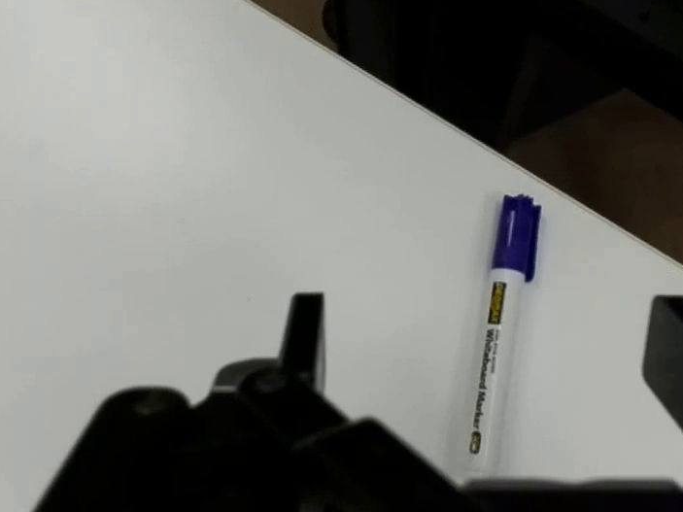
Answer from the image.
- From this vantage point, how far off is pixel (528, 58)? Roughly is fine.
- 56 centimeters
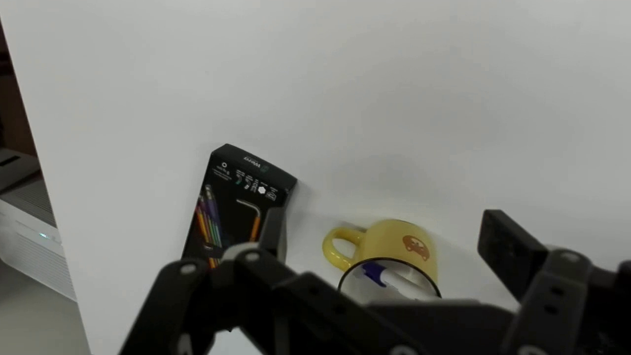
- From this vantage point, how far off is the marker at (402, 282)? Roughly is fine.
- 35 centimeters
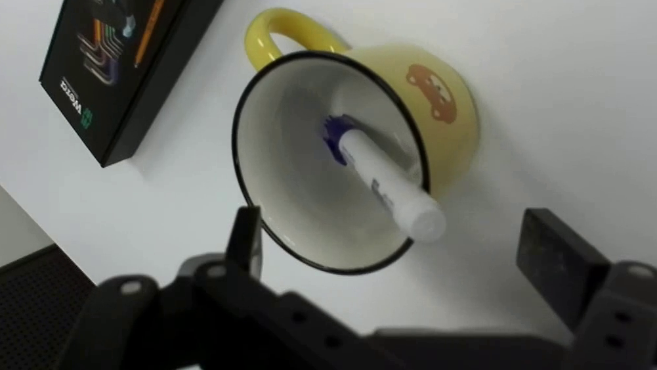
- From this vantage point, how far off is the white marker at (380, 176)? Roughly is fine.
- 19 centimeters
